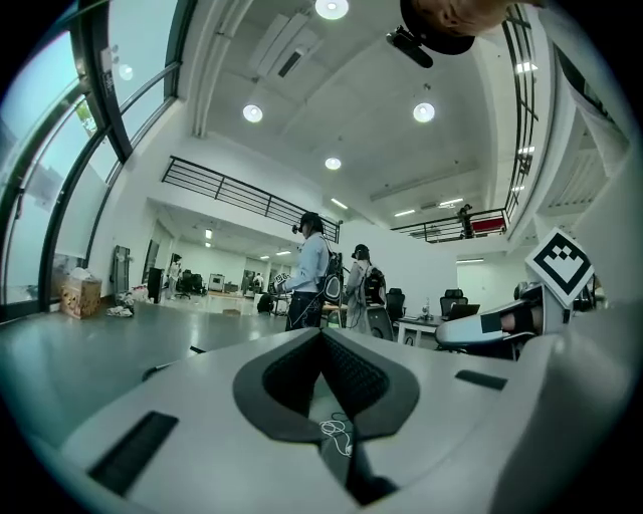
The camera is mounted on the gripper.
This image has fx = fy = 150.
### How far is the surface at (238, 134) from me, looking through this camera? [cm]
356.1 cm

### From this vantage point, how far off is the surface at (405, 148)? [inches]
168.8 in

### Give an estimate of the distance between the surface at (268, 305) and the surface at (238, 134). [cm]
555.7 cm

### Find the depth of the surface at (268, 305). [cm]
477.1 cm

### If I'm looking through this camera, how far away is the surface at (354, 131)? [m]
4.079 m

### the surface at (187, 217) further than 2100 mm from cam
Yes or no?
Yes

